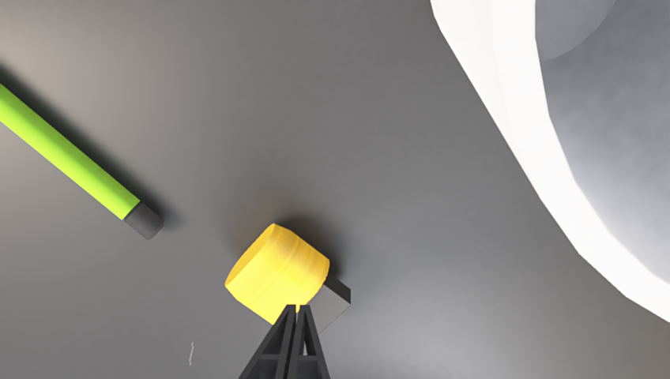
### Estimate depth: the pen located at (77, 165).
14.9 cm

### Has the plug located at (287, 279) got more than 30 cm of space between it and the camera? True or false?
false

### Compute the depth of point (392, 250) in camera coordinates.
16.6 cm

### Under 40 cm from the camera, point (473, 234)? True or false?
true

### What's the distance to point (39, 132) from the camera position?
14.5 cm

